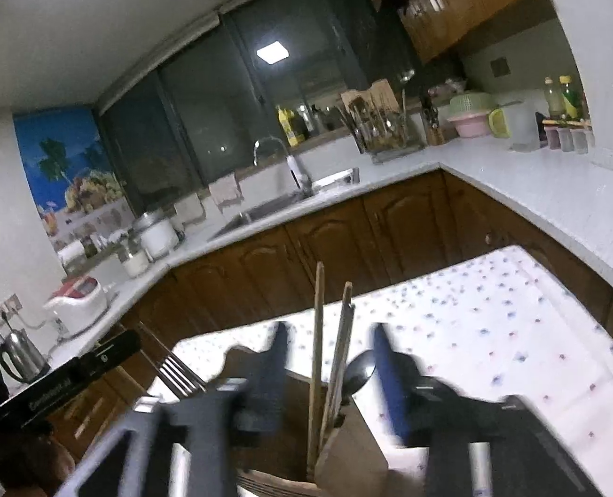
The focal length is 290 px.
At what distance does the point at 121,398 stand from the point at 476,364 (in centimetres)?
124.6

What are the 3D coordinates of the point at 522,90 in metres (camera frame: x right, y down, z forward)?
(0.966, -0.741, 0.899)

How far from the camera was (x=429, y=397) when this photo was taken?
7.2cm

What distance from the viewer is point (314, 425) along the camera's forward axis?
0.534 feet

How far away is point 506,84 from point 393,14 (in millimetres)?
889

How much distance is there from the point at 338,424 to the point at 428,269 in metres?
1.207

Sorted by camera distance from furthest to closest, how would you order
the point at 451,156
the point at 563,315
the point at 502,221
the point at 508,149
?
the point at 451,156 > the point at 508,149 > the point at 502,221 > the point at 563,315

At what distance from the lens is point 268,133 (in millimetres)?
1802

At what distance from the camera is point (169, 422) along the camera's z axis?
0.219 feet

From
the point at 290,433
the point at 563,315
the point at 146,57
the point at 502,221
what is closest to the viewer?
the point at 290,433

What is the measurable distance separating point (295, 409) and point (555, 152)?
968 mm

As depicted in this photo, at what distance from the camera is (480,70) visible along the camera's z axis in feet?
3.910

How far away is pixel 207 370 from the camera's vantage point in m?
0.504

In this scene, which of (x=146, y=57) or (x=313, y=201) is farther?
(x=146, y=57)

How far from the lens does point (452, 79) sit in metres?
1.392

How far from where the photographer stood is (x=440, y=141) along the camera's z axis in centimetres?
133.4

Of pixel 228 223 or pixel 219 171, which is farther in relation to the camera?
pixel 219 171

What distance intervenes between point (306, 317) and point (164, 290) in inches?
44.71

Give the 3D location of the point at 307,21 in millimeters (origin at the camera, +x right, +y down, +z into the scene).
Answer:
(-27, -1501, 1478)

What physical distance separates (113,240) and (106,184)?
56.2 centimetres

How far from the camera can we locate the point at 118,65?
1520 mm

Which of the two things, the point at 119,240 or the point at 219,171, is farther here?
the point at 219,171

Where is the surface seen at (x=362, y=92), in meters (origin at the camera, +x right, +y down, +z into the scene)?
(0.280, -0.817, 1.335)
